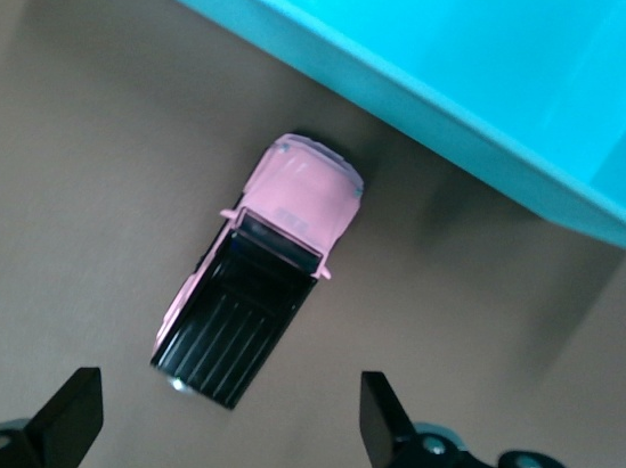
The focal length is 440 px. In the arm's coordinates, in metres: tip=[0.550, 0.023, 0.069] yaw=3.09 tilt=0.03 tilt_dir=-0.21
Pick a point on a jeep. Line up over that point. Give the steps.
Jeep: at (262, 269)
Spot straight below the gripper: (241, 346)
Error right in the picture ≈ 0.010 m
Error up in the picture ≈ 0.035 m
Picture right, in the arm's axes = (cos(yaw), sin(yaw)) = (cos(3.09), sin(3.09)) = (-0.999, 0.052)
Picture up, in the arm's axes = (-sin(yaw), cos(yaw)) = (-0.052, -0.999)
Move = error right · picture right + error up · picture up = 0.010 · (-0.999, 0.052) + 0.035 · (-0.052, -0.999) = (-0.012, -0.034) m
Goal = tip + move = (0.550, 0.023) + (-0.012, -0.034) = (0.538, -0.011) m
Length of the move = √((-0.012)² + (-0.034)²) = 0.036 m
Lined up to begin with (within 0.02 m)? 0.036 ≥ 0.02, so no
